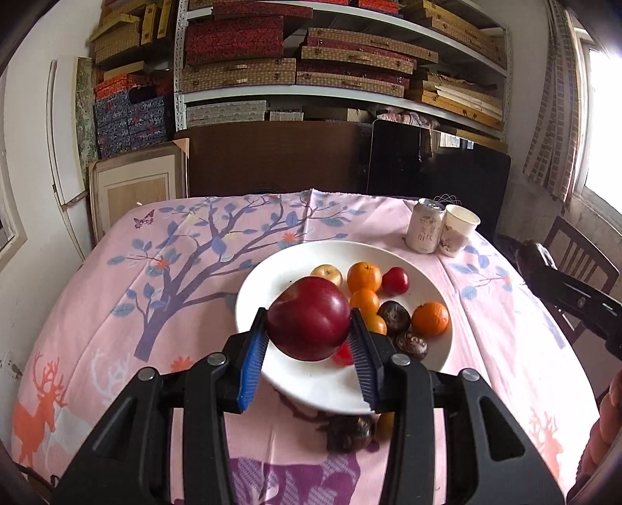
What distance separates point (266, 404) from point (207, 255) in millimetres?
259

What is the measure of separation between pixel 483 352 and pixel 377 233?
296 mm

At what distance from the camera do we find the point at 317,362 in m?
0.229

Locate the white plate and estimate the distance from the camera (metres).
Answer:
(272, 280), 0.311 metres

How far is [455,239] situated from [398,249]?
0.367ft

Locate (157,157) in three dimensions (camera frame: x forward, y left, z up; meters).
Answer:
(0.900, 0.710, 0.467)

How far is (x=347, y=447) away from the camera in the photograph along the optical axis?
14.8 centimetres

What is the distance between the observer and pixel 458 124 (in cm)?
102.7

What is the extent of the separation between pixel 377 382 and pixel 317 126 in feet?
3.630

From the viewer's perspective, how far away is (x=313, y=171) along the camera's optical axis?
42.46 inches

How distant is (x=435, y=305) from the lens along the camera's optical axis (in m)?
0.240

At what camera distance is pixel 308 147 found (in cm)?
102.2

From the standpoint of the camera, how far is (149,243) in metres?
0.393

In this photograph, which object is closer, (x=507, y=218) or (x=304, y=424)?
(x=304, y=424)

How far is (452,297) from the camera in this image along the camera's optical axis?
0.316 meters

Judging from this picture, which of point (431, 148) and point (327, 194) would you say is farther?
point (431, 148)

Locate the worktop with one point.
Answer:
(117, 311)

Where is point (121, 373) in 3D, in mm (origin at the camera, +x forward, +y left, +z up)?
(186, 213, -135)

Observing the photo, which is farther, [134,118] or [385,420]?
[134,118]

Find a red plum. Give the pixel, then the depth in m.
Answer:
(309,324), 0.098 m
